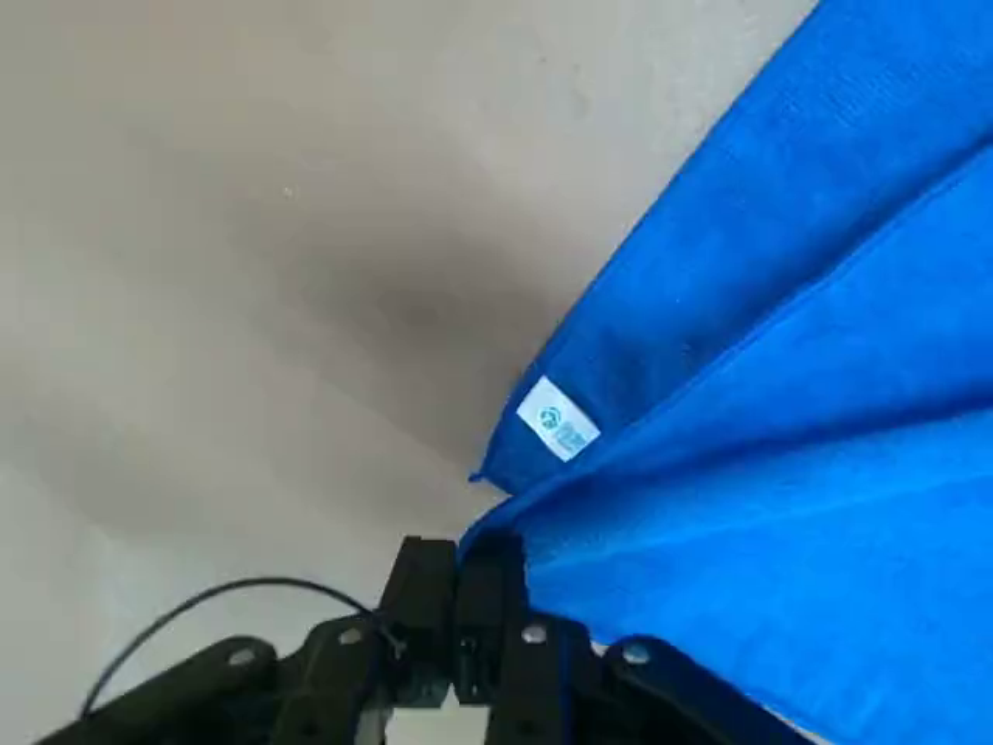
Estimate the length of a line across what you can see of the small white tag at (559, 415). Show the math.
True size ~ 2.2 cm
Opposite edges: (538, 437), (573, 402)
Size in the image = sqrt((573 - 538)**2 + (437 - 402)**2) = 49 px
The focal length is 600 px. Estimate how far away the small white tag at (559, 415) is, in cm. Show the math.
Depth = focal length * true size / size in the image = 600 * 2.2 / 49 = 26.9 cm
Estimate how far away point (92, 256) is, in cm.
27.4
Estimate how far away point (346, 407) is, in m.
0.278
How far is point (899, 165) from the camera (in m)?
0.213
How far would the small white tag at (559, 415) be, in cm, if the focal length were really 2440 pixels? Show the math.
Depth = focal length * true size / size in the image = 2440 * 2.2 / 49 = 109.6 cm
